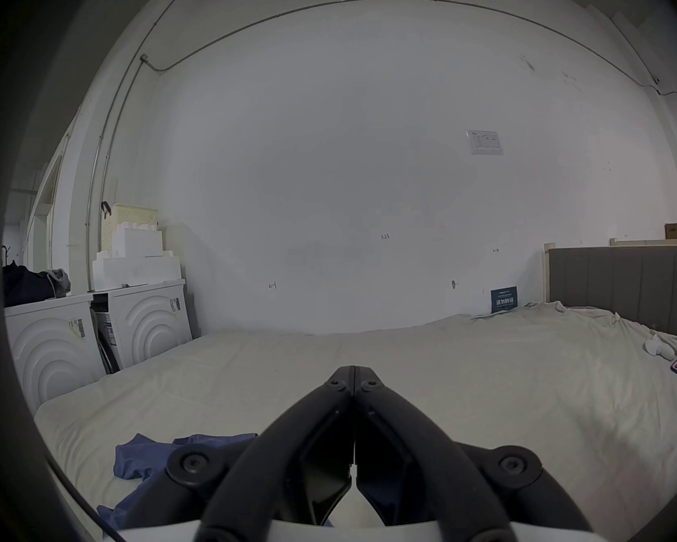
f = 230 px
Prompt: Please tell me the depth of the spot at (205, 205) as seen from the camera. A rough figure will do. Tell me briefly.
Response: Maybe 1.3 metres.

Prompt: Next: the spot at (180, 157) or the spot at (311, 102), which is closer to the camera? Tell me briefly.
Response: Closer: the spot at (311, 102)

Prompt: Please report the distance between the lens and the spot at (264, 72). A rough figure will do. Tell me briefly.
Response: The spot at (264, 72) sits about 1.2 metres away.

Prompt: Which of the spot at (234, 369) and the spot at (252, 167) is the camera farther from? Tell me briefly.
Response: The spot at (252, 167) sits farther back.

